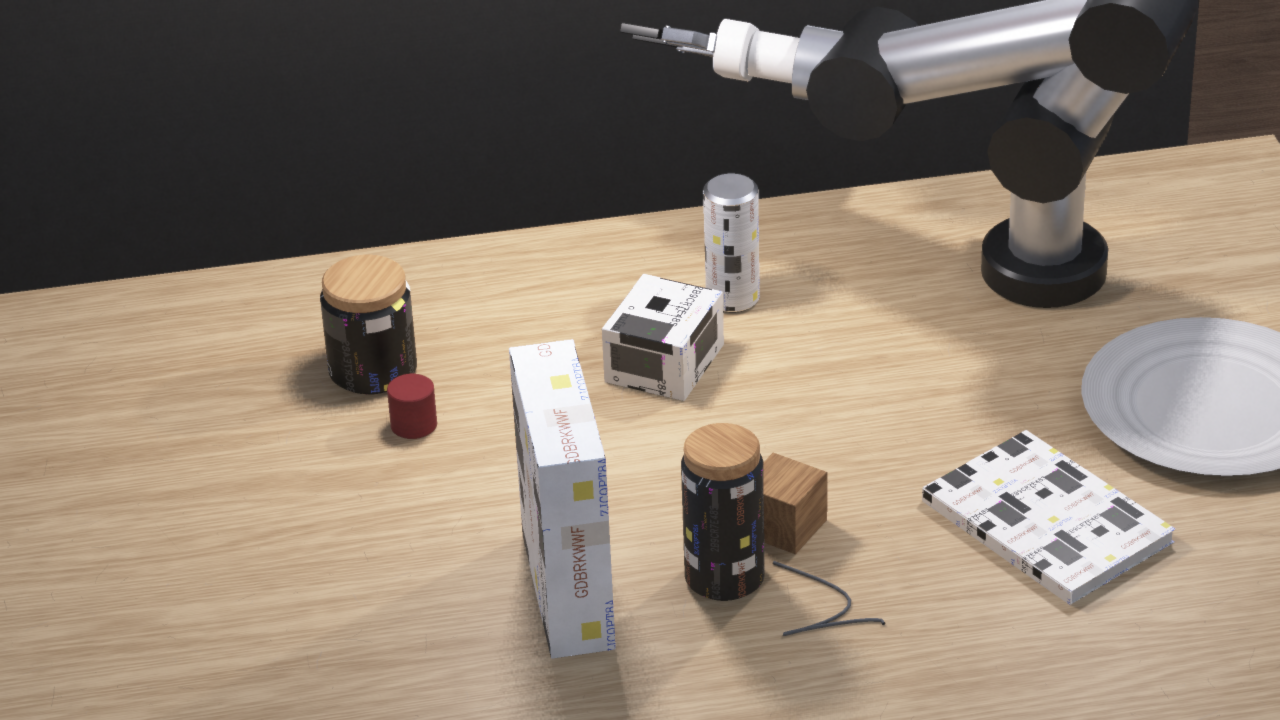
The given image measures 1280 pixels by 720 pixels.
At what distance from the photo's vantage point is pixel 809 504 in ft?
9.053

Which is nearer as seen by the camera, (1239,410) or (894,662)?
(894,662)

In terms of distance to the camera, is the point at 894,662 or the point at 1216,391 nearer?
the point at 894,662

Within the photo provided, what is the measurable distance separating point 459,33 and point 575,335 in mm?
488

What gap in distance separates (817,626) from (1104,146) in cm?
111.3

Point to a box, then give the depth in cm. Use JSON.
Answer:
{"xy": [663, 337], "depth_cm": 292.8}

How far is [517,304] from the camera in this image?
3090 mm

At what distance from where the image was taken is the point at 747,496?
265.2 cm

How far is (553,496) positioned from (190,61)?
3.216ft

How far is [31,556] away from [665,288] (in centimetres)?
65.0

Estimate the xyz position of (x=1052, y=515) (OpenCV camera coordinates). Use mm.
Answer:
(367, 138, 2775)

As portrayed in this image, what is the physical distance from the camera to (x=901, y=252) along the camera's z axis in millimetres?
3140

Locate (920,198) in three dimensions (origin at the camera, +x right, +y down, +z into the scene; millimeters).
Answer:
(289, -167, 3217)

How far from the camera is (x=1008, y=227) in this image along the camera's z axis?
122.33 inches

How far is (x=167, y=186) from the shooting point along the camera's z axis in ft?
11.247

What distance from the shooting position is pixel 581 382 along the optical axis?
8.638ft

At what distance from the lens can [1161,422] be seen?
2.896 meters

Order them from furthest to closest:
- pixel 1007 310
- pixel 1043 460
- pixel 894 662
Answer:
pixel 1007 310, pixel 1043 460, pixel 894 662
